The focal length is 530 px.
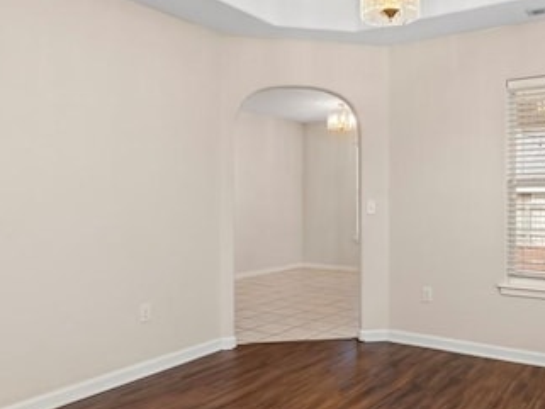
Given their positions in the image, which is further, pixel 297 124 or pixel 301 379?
pixel 297 124

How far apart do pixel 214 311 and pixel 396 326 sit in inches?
63.3

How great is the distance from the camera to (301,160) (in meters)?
9.79

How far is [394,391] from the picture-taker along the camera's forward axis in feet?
11.3

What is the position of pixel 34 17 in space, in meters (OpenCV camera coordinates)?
(-1.38, -1.11, 3.33)

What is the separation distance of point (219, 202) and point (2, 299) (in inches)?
73.4

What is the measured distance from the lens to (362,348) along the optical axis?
14.7ft

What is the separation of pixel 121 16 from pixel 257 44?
1.21m

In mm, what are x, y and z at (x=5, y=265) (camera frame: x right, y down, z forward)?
(-1488, 344, 3227)

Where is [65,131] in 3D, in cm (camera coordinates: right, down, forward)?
(-127, -46, 351)

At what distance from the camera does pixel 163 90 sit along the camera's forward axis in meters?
4.13

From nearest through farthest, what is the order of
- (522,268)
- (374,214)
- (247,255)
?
1. (522,268)
2. (374,214)
3. (247,255)

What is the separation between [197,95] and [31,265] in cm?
183

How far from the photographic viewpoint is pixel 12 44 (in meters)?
3.23

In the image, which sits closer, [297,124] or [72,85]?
[72,85]

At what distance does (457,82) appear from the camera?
4.27 metres

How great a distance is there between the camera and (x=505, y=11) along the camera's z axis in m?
3.67

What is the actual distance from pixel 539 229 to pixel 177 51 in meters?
3.14

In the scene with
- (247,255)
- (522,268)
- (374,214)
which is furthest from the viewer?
(247,255)

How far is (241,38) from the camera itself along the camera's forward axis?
181 inches

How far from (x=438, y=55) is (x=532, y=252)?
1.81 metres

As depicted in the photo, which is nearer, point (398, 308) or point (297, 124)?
point (398, 308)

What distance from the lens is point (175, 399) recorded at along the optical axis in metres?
3.50
